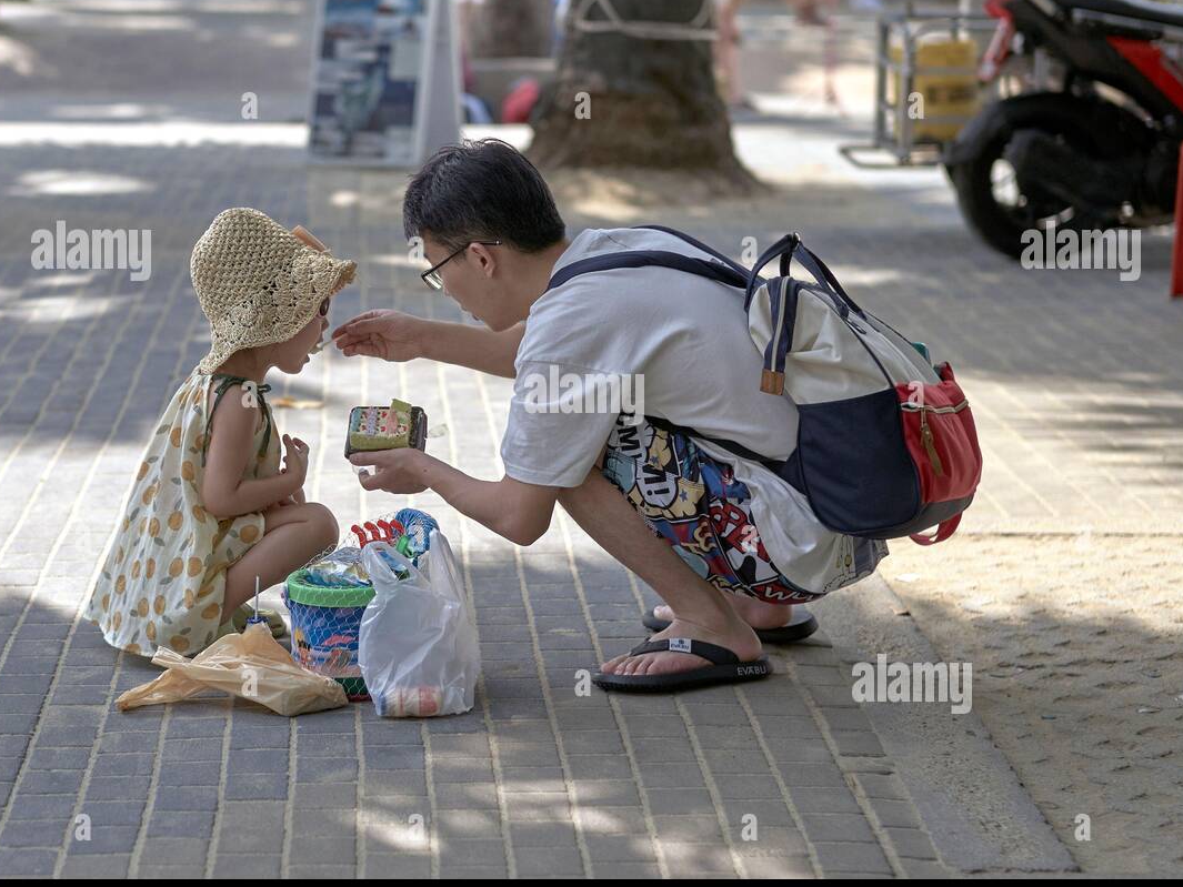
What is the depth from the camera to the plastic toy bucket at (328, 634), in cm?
419.1
